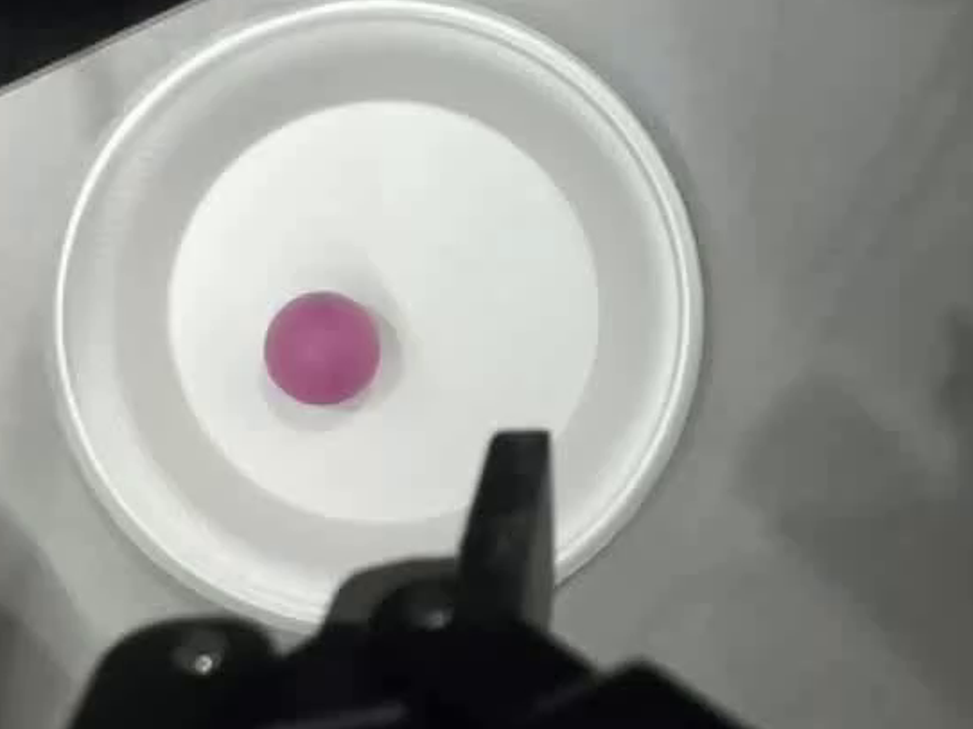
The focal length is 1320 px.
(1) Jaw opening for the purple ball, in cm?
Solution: 3.8
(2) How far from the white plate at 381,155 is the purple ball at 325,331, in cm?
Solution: 7.0
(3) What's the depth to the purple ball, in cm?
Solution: 44.0
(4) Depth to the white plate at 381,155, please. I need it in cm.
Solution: 47.0
